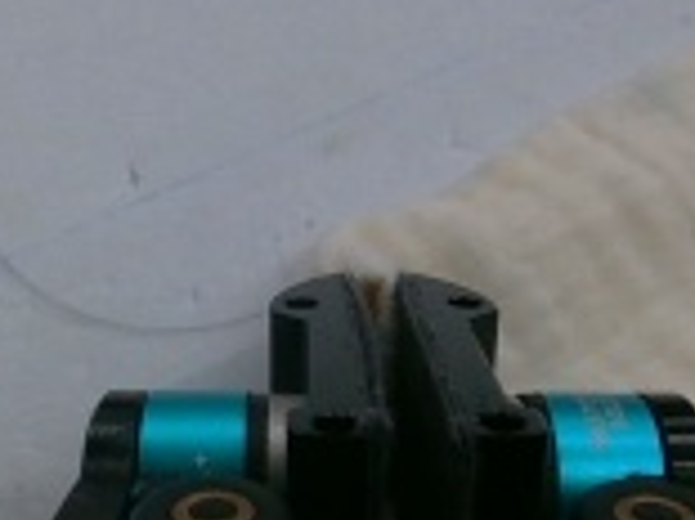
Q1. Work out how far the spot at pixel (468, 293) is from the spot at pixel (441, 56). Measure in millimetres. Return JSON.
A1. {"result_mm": 73}

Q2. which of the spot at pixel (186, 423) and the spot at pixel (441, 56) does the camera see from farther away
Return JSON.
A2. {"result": "spot at pixel (441, 56)"}

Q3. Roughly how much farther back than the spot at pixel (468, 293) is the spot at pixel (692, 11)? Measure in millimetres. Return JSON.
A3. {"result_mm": 80}

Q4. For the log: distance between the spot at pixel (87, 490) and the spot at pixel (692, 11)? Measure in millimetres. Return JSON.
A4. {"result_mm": 145}

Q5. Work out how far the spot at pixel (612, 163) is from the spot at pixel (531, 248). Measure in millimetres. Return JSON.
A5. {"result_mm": 23}

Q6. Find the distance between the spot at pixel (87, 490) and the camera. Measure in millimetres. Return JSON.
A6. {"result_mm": 78}

